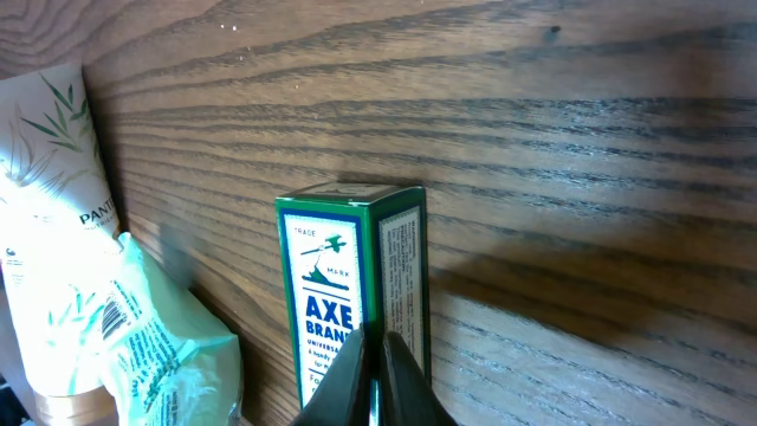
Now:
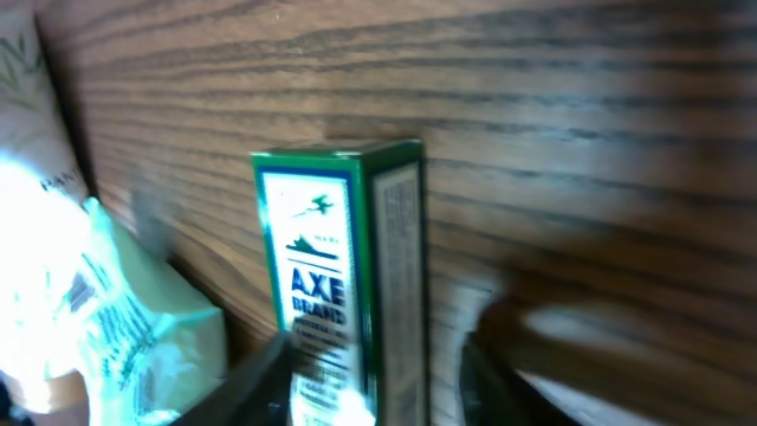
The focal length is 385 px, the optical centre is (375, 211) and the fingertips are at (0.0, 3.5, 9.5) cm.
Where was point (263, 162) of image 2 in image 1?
[284, 205]
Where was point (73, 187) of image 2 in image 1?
[107, 219]
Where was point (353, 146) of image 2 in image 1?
[362, 194]
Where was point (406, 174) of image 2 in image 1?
[408, 217]
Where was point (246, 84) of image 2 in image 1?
[268, 140]
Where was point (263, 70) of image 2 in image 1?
[283, 129]
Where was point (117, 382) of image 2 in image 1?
[144, 403]
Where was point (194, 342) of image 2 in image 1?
[214, 366]
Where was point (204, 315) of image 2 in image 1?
[222, 341]
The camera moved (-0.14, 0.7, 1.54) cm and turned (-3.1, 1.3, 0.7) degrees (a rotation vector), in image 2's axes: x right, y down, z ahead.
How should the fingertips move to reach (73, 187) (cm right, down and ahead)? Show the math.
Match in image 1: (107, 219)
Lens distortion: small
With the camera's turn undone = (107, 219) rotated by (3.1, -1.3, -0.7) degrees = (94, 202)
Parallax in x = 94 − 73 = 21 px
Pixels from centre = 94 − 375 = -281 px
Depth = (focal length × move right − pixels from centre × move ahead) / parallax = (385 × (-0.14) − (-281) × 1.54) / 21 = (-53.9 − (-432.74)) / 21 = 378.84 / 21 = 18.0 cm
Right of the camera ≈ -14.3 cm
Down from the camera ≈ -1.1 cm
Offset = (right, down, depth) − fingertips = (-14.3, -1.1, 18.0) − (0.0, 3.5, 9.5) = (-14.3, -4.6, 8.5) cm
Between the fingers? no
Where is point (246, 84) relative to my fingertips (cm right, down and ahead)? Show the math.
Match in image 1: (268, 140)
Lens distortion: small
With the camera's turn undone = (268, 140) rotated by (3.1, -1.3, -0.7) degrees = (256, 119)
Parallax in y = 119 − 84 = 35 px
Pixels from centre = 119 − 211 = -92 px
Depth = (focal length × move down − pixels from centre × move ahead) / parallax = (385 × 0.7 − (-92) × 1.54) / 35 = (269.5 − (-141.68)) / 35 = 411.18 / 35 = 11.7 cm
Right of the camera = (x − centre x) × depth / focal length = (246 − 375) × 11.7 / 385 = -3.9 cm
Down from the camera = (y − centre y) × depth / focal length = (84 − 211) × 11.7 / 385 = -3.9 cm
Offset = (right, down, depth) − fingertips = (-3.9, -3.9, 11.7) − (0.0, 3.5, 9.5) = (-3.9, -7.4, 2.2) cm
Between the fingers? no
